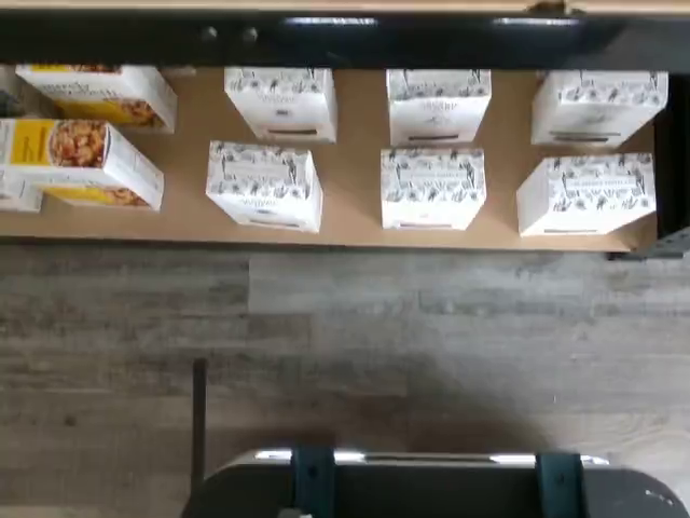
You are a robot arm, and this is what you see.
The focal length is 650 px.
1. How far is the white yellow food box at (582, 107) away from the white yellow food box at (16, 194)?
approximately 753 mm
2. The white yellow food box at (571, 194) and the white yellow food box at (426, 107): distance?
approximately 207 mm
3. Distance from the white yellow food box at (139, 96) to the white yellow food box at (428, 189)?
approximately 399 mm
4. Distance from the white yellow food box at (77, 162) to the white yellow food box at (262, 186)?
approximately 217 mm
